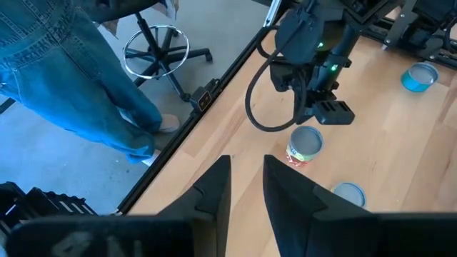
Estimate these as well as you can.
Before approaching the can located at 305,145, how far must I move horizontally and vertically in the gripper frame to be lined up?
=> Move 13.8cm to the right and 12.8cm down.
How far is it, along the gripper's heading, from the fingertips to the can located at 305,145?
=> 29.6cm ahead.
